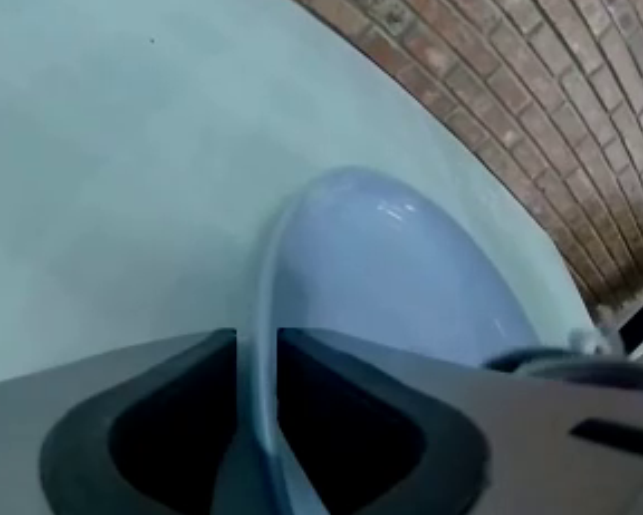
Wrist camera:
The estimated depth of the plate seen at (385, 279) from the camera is 0.192 m.
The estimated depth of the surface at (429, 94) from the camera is 0.608 m.
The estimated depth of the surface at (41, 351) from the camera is 0.080 m.
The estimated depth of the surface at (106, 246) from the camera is 0.107 m.
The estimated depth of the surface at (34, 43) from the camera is 0.103 m.
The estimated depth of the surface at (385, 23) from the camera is 0.503 m.
